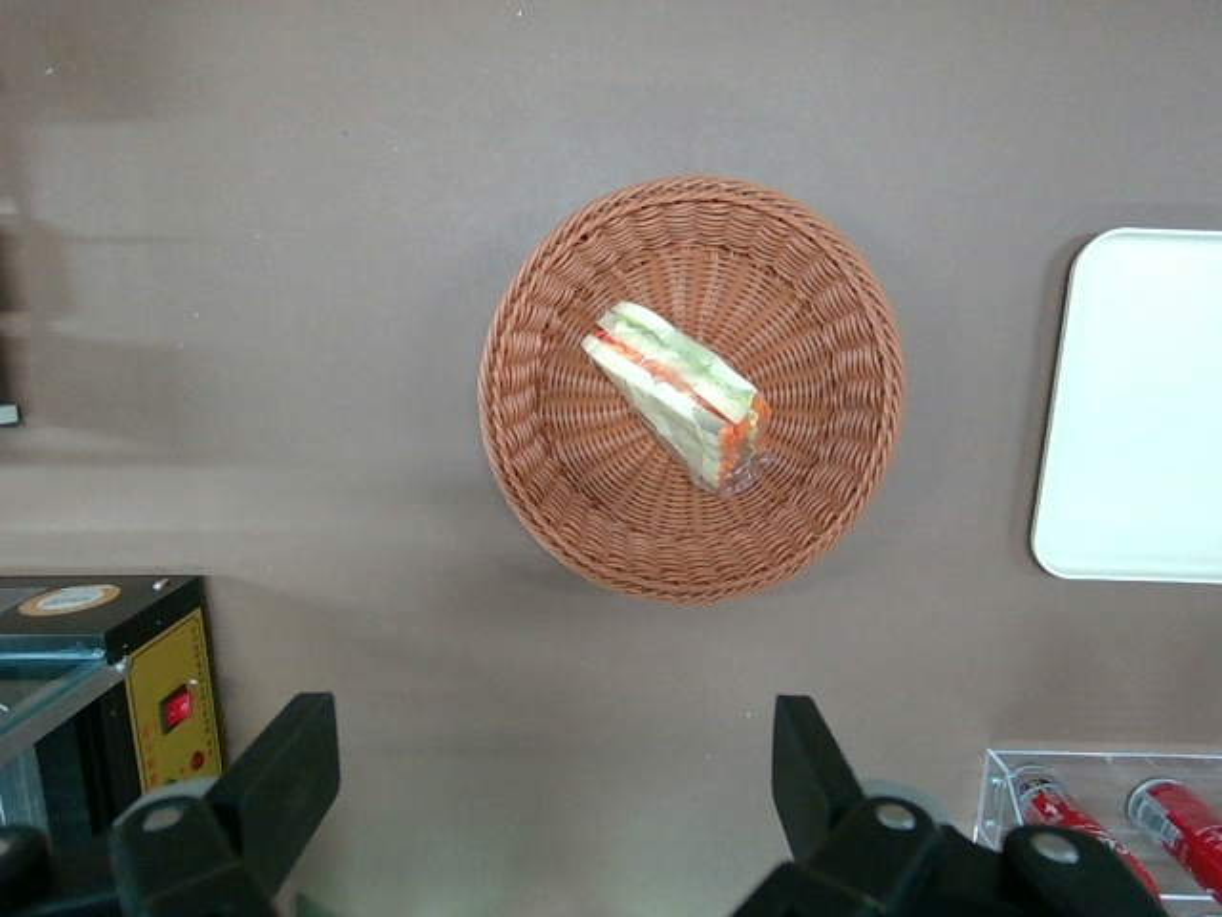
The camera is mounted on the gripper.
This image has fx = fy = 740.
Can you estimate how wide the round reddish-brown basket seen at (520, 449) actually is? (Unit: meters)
Maybe 0.289 m.

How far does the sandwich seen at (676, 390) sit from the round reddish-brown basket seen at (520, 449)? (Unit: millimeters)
Close to 134 mm.

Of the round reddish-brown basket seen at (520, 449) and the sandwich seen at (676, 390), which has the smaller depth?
Looks like the sandwich.

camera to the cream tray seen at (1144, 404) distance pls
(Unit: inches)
I'd estimate 22.0 in.

